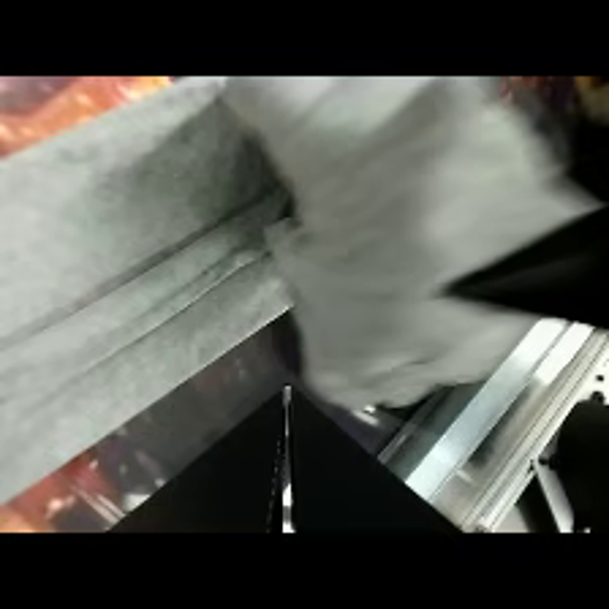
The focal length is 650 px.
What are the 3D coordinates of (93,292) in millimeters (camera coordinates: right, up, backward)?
(-109, 13, -374)

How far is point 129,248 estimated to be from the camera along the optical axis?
0.38 meters

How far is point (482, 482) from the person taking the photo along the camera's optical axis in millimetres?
639

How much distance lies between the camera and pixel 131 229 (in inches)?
15.10

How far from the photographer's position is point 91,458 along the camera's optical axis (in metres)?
0.40

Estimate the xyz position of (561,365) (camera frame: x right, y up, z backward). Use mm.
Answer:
(298, -54, -700)

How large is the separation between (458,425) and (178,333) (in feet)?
1.02

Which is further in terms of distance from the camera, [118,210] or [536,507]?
[536,507]

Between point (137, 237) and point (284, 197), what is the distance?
0.11 meters

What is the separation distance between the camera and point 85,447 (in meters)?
0.39

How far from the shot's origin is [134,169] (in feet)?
1.25

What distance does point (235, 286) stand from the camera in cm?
42.9

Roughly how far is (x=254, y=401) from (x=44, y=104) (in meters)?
0.24

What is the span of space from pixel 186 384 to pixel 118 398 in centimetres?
5.3

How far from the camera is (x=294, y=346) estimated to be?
1.588 ft

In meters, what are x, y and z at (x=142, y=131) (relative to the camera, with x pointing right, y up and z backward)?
(-0.082, 0.107, -0.380)

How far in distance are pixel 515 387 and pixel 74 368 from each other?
44.8cm

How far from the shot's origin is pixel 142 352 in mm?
395

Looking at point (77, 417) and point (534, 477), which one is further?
point (534, 477)

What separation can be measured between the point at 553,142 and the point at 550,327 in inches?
7.31

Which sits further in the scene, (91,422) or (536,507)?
(536,507)
